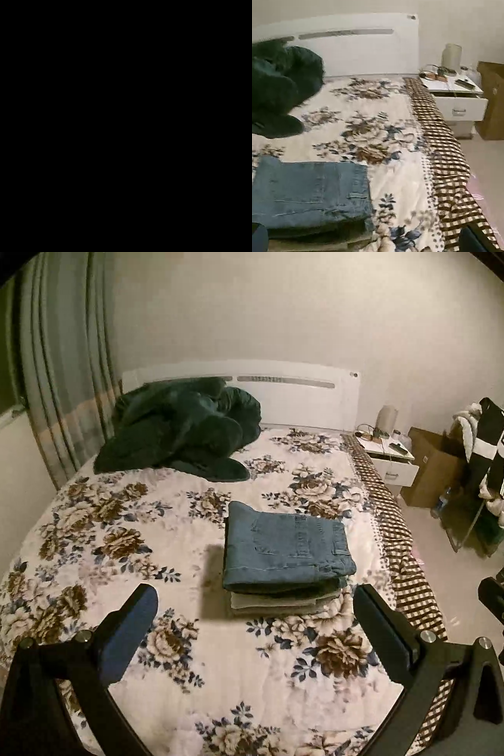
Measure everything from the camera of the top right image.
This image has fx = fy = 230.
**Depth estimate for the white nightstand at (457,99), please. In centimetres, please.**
168 cm.

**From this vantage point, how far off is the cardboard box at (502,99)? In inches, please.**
69 in.

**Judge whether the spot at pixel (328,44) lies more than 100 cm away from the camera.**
Yes.

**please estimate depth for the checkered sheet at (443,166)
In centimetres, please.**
95 cm.

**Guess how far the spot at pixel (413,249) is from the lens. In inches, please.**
25 in.

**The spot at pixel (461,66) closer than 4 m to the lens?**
Yes.

